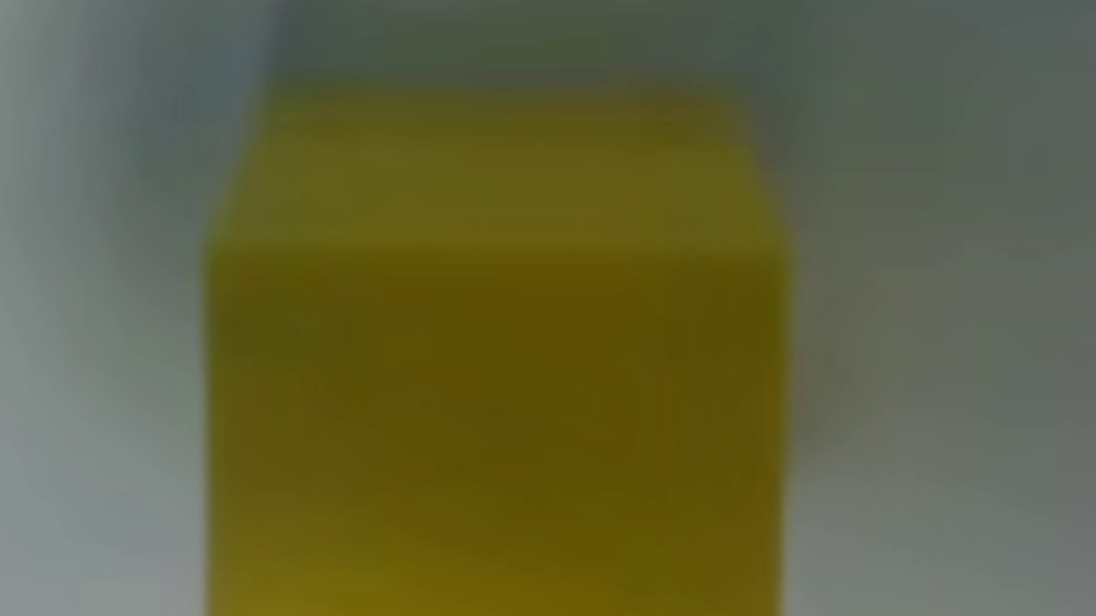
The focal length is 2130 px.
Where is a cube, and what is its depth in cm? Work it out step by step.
Position in the image: (498, 355)
Endpoints: (211, 437), (782, 437)
Size in pixels = 782 - 211 = 571 px
Actual size ≈ 3.9 cm
Distance = focal length × actual size / size in pixels = 2130 × 3.9 / 571 = 14.5 cm
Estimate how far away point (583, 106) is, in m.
0.187
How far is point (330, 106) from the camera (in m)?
0.187
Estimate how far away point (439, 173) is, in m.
0.165
